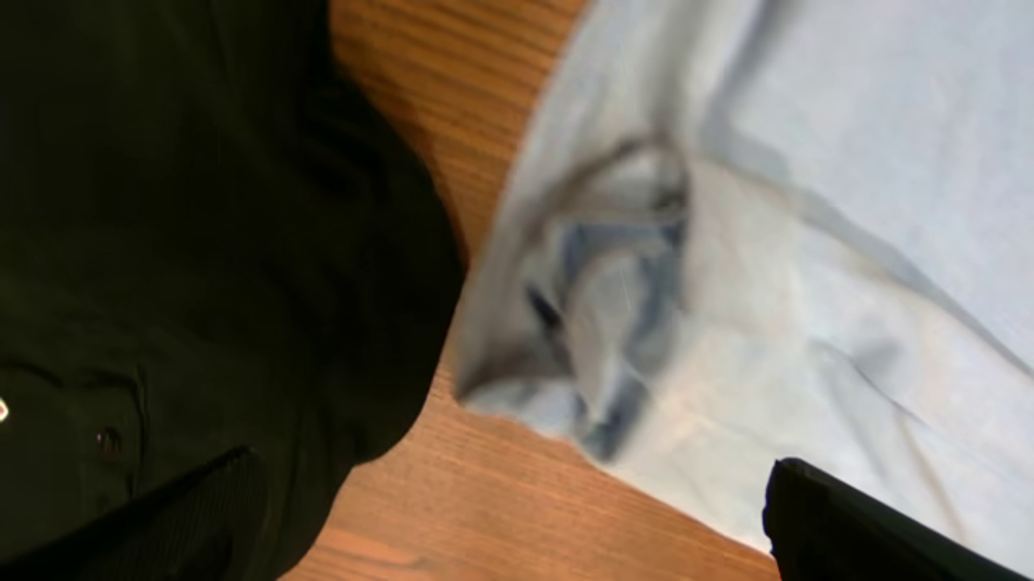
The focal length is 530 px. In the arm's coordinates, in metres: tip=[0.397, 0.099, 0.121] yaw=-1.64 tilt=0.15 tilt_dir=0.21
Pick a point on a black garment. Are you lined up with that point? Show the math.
Black garment: at (231, 275)
Where the gripper would land: (529, 279)
Gap right in the image ≈ -0.116 m
Gap up in the image ≈ 0.003 m
Image right, in the arm's axes = (cos(yaw), sin(yaw)) = (cos(-1.64), sin(-1.64)) = (-0.069, -0.998)
Image up, in the arm's axes = (-sin(yaw), cos(yaw)) = (0.998, -0.069)
Move = gap right × image right + gap up × image up = -0.116 × (-0.069, -0.998) + 0.003 × (0.998, -0.069) = (0.011, 0.116) m
Goal = tip + move = (0.397, 0.099) + (0.011, 0.116) = (0.408, 0.215) m
Length of the move = √(0.011² + 0.116²) = 0.117 m
Lined up (within 0.02 m)? 0.117 ≥ 0.02, so no
